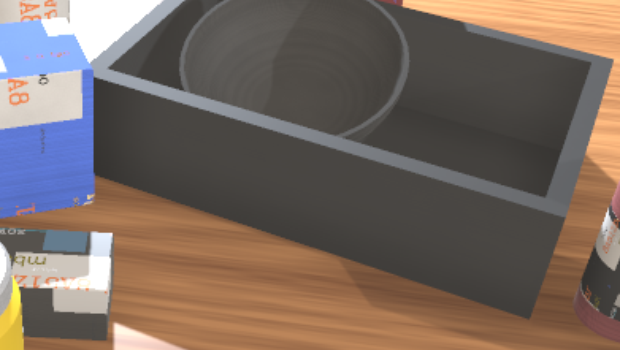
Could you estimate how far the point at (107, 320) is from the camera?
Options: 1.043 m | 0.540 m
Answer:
0.540 m
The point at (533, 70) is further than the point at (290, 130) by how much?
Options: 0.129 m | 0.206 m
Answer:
0.129 m
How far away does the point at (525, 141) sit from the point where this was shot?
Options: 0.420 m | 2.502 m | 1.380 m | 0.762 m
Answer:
0.762 m
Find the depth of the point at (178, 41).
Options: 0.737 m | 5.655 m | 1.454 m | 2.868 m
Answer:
0.737 m
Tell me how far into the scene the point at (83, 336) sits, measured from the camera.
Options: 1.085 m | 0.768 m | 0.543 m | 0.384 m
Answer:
0.543 m
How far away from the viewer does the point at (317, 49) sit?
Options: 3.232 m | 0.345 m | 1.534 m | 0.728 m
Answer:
0.728 m
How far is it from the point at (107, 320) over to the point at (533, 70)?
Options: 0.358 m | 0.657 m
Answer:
0.358 m
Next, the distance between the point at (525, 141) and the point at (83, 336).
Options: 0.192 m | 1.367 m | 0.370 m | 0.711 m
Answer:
0.370 m
